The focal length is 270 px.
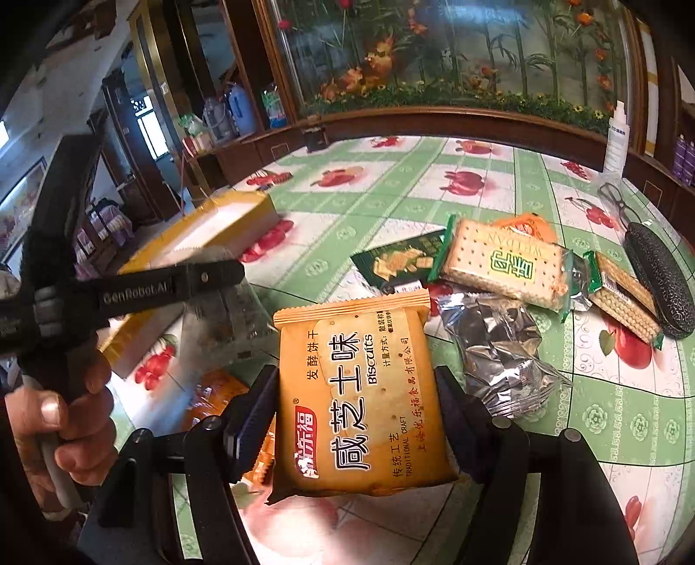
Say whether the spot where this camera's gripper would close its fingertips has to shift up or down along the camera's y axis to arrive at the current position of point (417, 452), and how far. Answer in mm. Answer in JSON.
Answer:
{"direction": "down", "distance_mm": 20}

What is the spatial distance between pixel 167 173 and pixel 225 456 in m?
4.36

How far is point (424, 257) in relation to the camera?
7.84 inches

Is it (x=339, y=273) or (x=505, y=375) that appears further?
(x=339, y=273)

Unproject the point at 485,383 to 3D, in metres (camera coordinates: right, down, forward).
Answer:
(0.071, 0.046, 0.128)

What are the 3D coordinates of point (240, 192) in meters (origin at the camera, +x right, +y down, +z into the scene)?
(-0.168, -0.158, 0.348)

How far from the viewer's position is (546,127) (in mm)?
720

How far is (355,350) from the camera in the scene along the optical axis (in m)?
0.12

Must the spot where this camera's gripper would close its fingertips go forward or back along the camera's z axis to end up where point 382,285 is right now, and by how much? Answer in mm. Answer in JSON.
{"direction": "forward", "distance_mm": 61}

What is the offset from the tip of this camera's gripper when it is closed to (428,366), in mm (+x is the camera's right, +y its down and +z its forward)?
(30, -8, -22)

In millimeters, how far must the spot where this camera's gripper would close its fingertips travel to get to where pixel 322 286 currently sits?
122

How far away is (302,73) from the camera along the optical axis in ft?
3.48

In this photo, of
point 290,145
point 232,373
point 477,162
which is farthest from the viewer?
point 290,145

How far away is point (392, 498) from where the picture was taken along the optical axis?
11.4 cm

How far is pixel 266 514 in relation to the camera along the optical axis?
0.11 meters

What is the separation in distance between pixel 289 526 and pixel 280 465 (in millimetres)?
68

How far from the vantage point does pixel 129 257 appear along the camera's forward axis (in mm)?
2479

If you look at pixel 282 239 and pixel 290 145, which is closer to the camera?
pixel 282 239

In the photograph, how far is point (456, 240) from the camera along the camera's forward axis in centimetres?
17.7

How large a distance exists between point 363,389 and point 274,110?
1.66 meters

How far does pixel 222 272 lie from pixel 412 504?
18.1 cm

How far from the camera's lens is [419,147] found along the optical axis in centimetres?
46.7

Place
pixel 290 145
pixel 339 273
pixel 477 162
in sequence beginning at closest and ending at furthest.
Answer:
pixel 339 273
pixel 477 162
pixel 290 145

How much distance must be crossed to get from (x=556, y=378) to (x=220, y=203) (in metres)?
0.50

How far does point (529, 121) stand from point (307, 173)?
99.3 centimetres

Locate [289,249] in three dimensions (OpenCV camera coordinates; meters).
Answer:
(-0.073, -0.056, 0.291)
